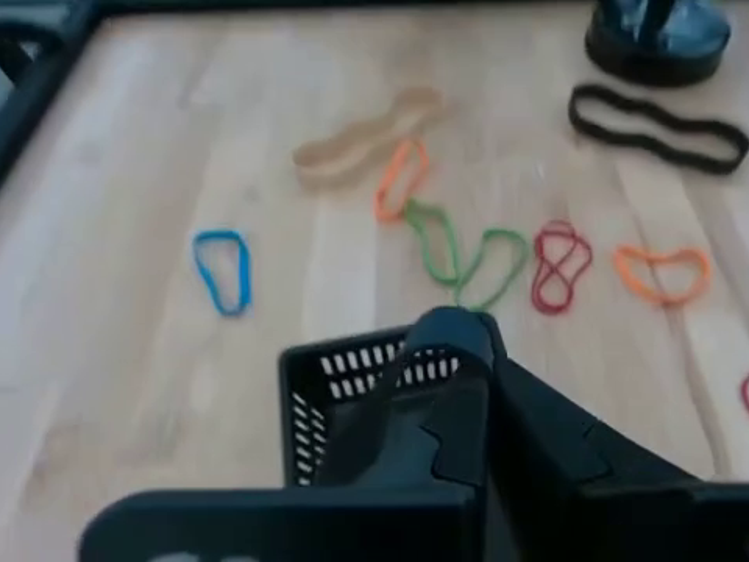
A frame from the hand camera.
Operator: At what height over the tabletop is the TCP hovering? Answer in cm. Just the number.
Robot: 17.2
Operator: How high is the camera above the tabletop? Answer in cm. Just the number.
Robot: 27.4
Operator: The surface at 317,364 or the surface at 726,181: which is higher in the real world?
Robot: surface at 317,364
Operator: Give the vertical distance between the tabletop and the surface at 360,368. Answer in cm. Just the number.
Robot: 3.0
